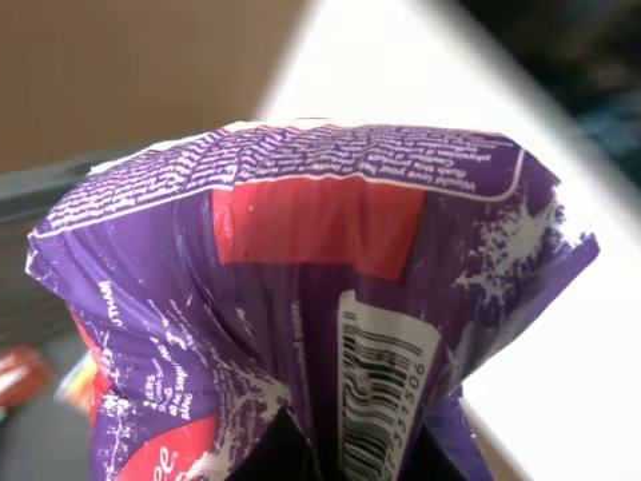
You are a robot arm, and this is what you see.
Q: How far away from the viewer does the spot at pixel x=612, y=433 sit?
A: 53.3 centimeters
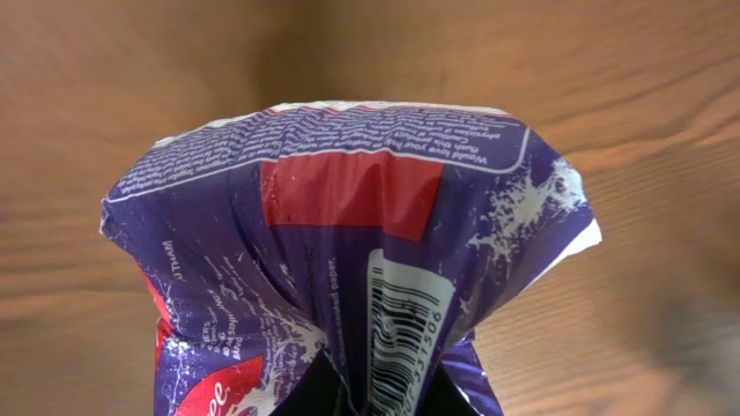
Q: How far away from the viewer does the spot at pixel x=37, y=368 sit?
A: 24.7 centimeters
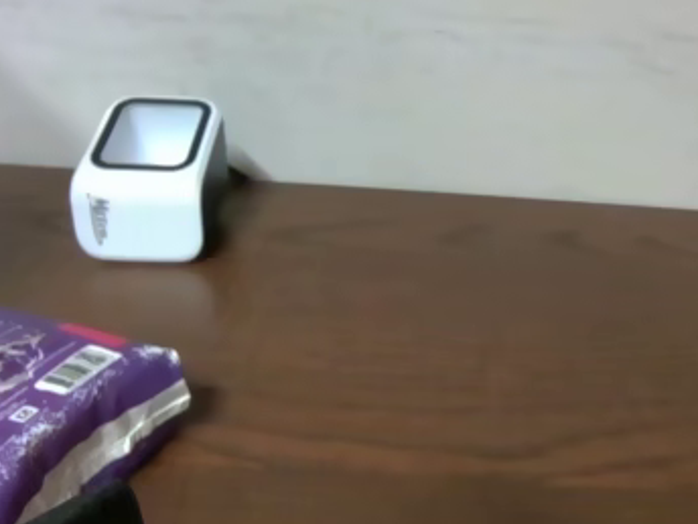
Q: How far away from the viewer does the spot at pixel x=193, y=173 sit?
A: 47.7 centimeters
